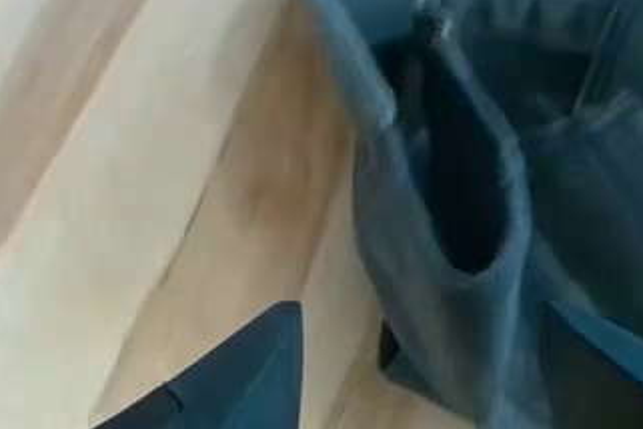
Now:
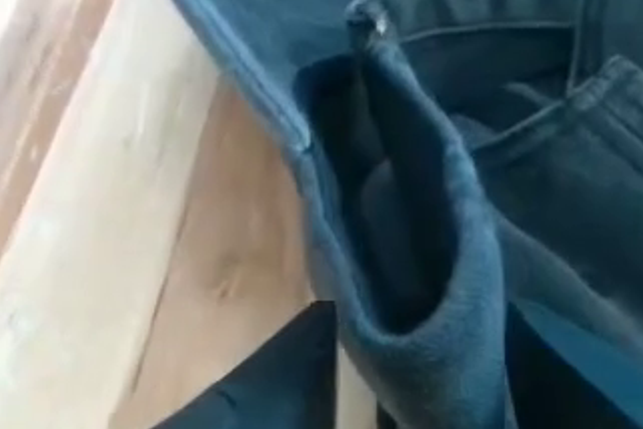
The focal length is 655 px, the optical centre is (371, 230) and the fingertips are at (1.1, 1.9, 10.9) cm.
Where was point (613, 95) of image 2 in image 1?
[616, 124]
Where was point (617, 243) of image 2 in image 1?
[592, 243]
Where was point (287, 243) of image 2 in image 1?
[311, 183]
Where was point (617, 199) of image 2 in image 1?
[602, 207]
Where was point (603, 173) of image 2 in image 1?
[596, 184]
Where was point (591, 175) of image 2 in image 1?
[586, 184]
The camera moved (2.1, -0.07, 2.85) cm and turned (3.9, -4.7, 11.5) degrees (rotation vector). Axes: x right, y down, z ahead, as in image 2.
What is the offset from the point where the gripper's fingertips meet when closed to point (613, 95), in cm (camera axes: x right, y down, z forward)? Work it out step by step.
Same point in image 1: (616, 124)
Lens distortion: small
With the camera's turn undone = (616, 124) rotated by (-3.9, 4.7, -11.5) degrees = (653, 113)
Parallax in x = 653 − 613 = 40 px
Pixels from centre = 653 − 371 = 282 px
Depth = (focal length × move right − pixels from centre × move ahead) / parallax = (655 × 2.1 − 282 × 2.85) / 40 = (1375.5 − 803.7) / 40 = 571.8 / 40 = 14.3 cm
Right of the camera = (x − centre x) × depth / focal length = (613 − 371) × 14.3 / 655 = 5.3 cm
Down from the camera = (y − centre y) × depth / focal length = (95 − 230) × 14.3 / 655 = -2.9 cm
From the fingertips = (right, down, depth) − fingertips = (5.3, -2.9, 14.3) − (1.1, 1.9, 10.9) = (4.2, -4.8, 3.4) cm
Between the fingers? no
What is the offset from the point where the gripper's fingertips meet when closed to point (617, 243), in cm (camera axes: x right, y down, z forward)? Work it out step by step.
Same point in image 1: (592, 243)
Lens distortion: small
With the camera's turn undone = (592, 243) rotated by (-3.9, 4.7, -11.5) degrees = (656, 237)
Parallax in x = 656 − 617 = 39 px
Pixels from centre = 656 − 371 = 285 px
Depth = (focal length × move right − pixels from centre × move ahead) / parallax = (655 × 2.1 − 285 × 2.85) / 39 = (1375.5 − 812.25) / 39 = 563.25 / 39 = 14.4 cm
Right of the camera = (x − centre x) × depth / focal length = (617 − 371) × 14.4 / 655 = 5.4 cm
Down from the camera = (y − centre y) × depth / focal length = (243 − 230) × 14.4 / 655 = 0.3 cm
From the fingertips = (right, down, depth) − fingertips = (5.4, 0.3, 14.4) − (1.1, 1.9, 10.9) = (4.3, -1.6, 3.5) cm
Between the fingers? no
